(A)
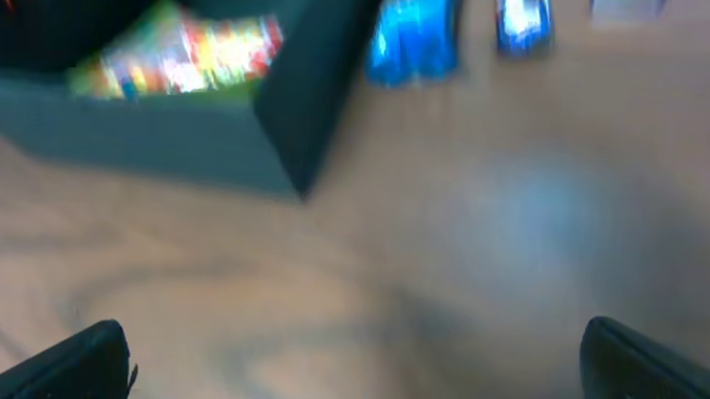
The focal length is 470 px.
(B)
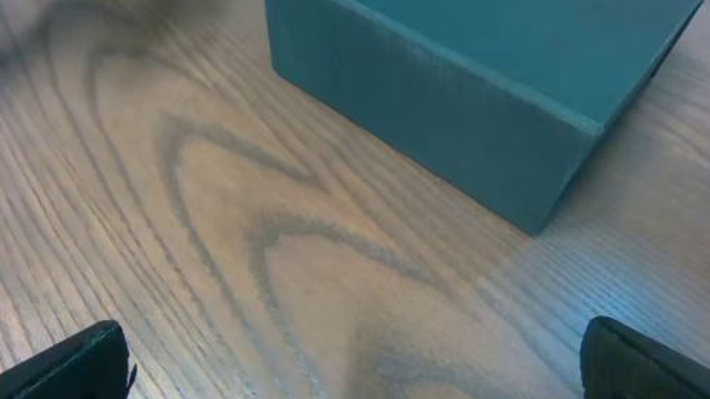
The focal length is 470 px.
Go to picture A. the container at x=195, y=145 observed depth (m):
0.231
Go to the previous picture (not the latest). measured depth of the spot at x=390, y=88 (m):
0.285
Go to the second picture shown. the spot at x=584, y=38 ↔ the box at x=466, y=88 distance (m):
0.062
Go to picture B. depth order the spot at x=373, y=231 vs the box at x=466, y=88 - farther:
spot at x=373, y=231
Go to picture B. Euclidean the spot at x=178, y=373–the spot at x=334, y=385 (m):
0.069
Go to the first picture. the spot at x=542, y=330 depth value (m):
0.196
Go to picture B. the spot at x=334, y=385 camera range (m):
0.203
